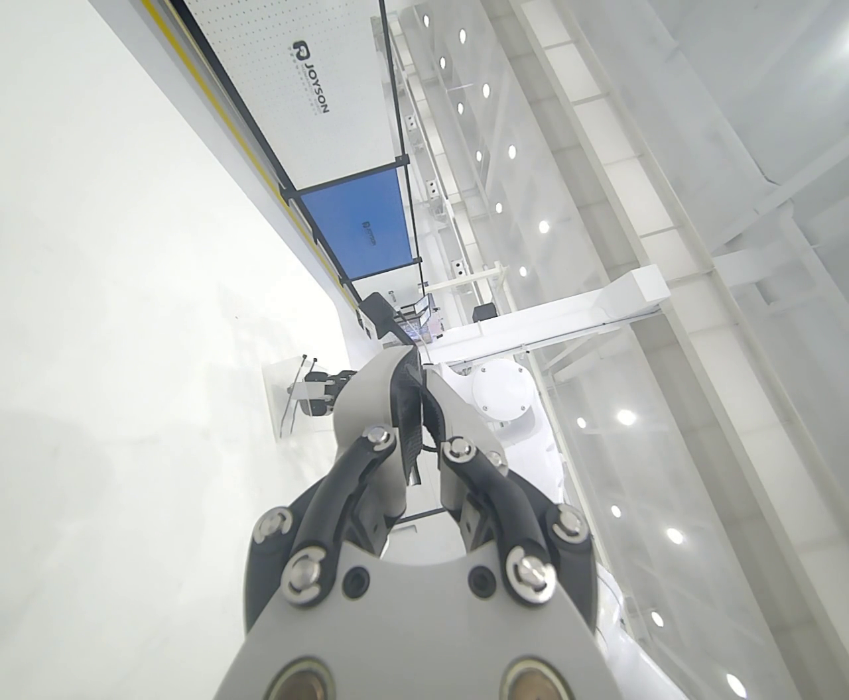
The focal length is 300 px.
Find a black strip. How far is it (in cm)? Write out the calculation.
Position in the image: (399, 159)
Edges: (298, 195), (408, 158)
Apparent size = sqrt((408 - 298)^2 + (195 - 158)^2) = 116 px
True size: about 81.6 cm
Depth = focal length * true size / apparent size = 300 * 81.6 / 116 = 211.0 cm
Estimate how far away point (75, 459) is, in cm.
14.7
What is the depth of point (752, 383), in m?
2.281
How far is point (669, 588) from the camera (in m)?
3.372
